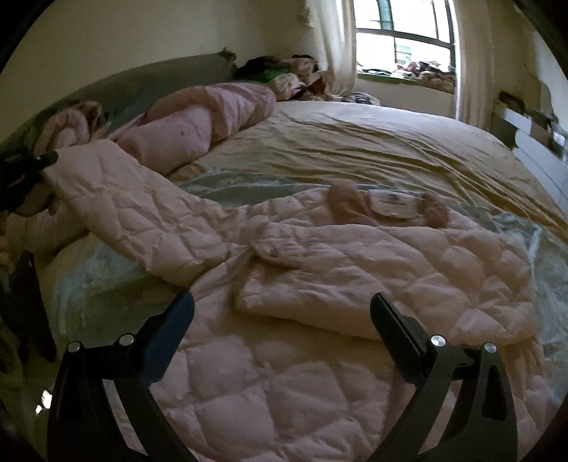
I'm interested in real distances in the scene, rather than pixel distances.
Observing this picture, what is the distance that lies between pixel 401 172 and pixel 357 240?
34.8cm

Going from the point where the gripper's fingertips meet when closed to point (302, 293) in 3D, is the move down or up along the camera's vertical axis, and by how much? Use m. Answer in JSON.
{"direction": "down", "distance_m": 0.024}

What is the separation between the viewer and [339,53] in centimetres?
167.9

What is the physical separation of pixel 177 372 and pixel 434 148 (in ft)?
2.944

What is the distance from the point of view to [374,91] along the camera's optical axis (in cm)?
194.6

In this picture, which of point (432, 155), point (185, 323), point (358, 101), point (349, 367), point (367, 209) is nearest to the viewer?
point (185, 323)

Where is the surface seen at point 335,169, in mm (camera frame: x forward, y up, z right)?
(532, 165, 137)

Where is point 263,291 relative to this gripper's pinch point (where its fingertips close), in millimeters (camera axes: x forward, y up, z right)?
(103, -27, -22)

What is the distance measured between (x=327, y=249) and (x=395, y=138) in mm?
673

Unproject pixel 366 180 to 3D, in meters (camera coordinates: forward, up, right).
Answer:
(0.476, 0.124, 0.198)

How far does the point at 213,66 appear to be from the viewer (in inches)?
53.87

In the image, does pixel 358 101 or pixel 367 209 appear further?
pixel 358 101

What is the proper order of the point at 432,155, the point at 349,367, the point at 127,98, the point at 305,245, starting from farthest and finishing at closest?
the point at 127,98 → the point at 432,155 → the point at 305,245 → the point at 349,367

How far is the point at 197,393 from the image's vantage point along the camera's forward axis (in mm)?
159

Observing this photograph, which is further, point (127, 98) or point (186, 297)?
point (127, 98)

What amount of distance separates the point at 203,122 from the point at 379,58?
2671 millimetres

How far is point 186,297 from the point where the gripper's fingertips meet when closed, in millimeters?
57

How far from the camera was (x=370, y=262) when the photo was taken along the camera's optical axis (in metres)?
0.231

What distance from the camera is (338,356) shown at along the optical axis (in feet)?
0.614

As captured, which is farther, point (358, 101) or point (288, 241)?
point (358, 101)

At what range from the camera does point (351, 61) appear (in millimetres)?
1683

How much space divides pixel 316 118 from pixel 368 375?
1.111 meters

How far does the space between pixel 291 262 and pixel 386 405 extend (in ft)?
0.634

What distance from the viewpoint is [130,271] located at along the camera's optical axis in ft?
1.141

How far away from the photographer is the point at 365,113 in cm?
103.5

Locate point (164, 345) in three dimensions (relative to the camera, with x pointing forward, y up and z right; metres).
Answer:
(0.073, -0.047, -0.049)

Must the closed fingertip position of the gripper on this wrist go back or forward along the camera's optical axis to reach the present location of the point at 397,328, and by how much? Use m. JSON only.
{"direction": "back", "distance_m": 0.052}
